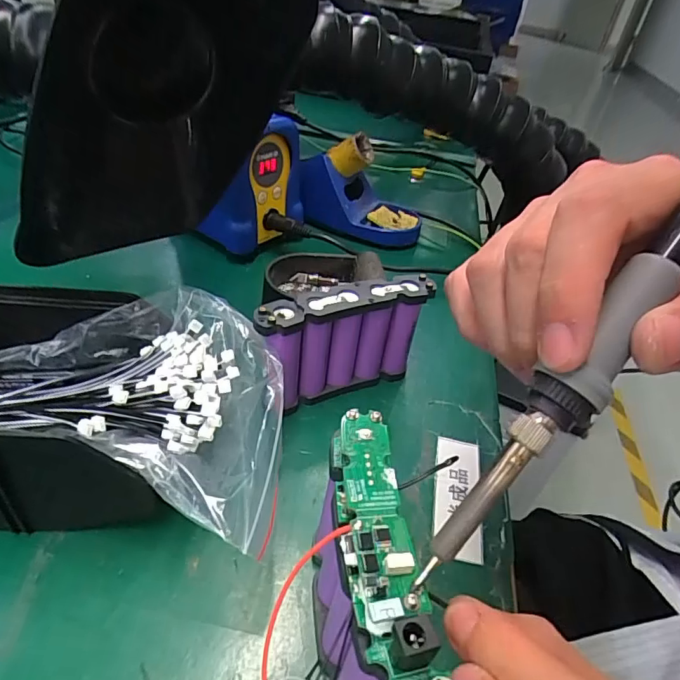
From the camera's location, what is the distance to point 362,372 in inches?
13.24

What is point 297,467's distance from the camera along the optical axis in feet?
0.92

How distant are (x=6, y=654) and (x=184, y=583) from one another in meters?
0.07

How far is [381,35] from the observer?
1.522 feet

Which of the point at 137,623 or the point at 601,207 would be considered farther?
the point at 137,623

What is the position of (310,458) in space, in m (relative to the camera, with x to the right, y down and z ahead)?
(-0.018, 0.070, 0.288)

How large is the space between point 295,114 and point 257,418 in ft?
2.01

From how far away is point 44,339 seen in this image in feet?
0.89

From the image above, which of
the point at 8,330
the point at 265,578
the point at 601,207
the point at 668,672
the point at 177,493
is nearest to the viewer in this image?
the point at 601,207

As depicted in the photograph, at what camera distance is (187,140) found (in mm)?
305

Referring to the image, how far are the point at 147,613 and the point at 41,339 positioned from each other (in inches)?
6.18

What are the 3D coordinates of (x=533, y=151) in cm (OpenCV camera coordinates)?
(22.0, -21.5, 55.1)

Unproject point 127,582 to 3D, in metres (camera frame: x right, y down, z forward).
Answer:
(-0.097, 0.111, 0.222)

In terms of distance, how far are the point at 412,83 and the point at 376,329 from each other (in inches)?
12.33

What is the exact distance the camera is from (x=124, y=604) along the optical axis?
214 mm

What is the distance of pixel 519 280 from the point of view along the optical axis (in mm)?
152

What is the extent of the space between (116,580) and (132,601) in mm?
13

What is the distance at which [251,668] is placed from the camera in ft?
0.66

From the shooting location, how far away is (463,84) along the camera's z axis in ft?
1.73

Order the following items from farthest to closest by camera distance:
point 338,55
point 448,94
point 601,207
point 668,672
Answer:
point 448,94, point 338,55, point 668,672, point 601,207

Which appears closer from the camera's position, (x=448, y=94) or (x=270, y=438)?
(x=270, y=438)

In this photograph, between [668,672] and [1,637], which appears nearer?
[1,637]

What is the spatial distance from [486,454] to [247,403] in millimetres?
155
